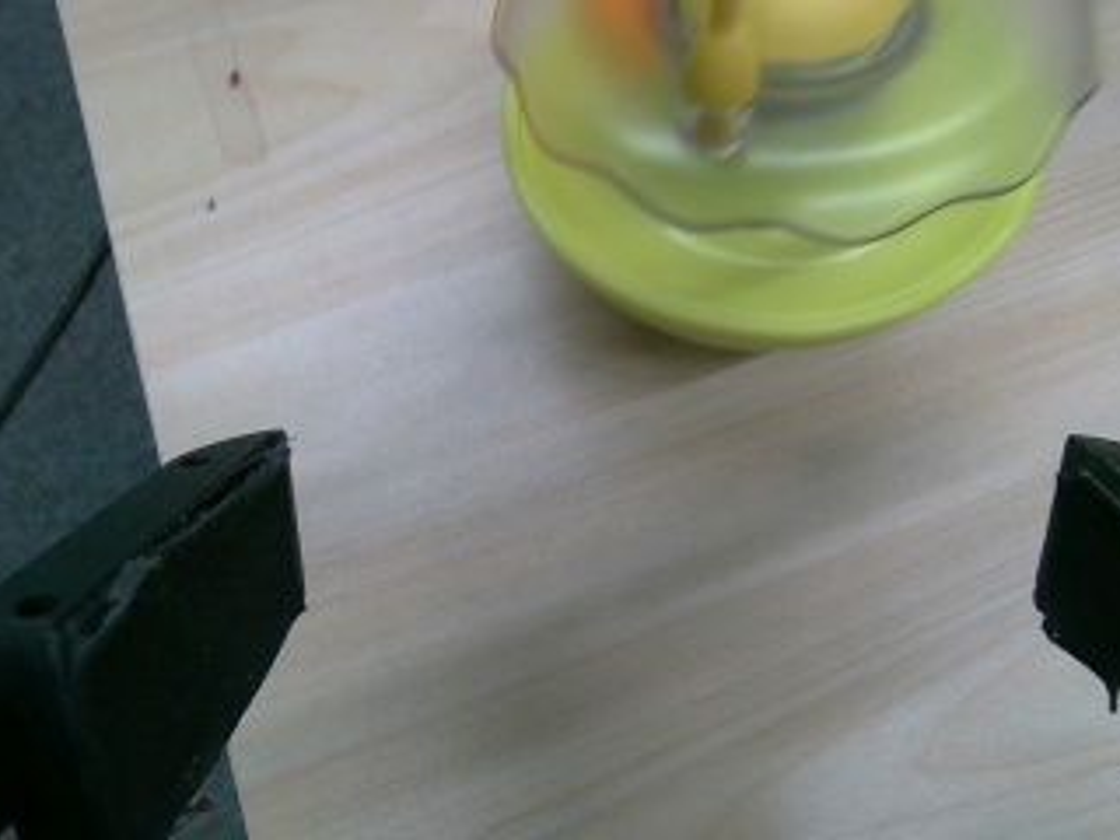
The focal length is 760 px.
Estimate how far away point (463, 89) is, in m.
0.170
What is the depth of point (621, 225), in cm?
11.5
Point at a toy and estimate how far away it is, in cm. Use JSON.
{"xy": [785, 159], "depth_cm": 9.4}
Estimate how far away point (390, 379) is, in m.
0.152
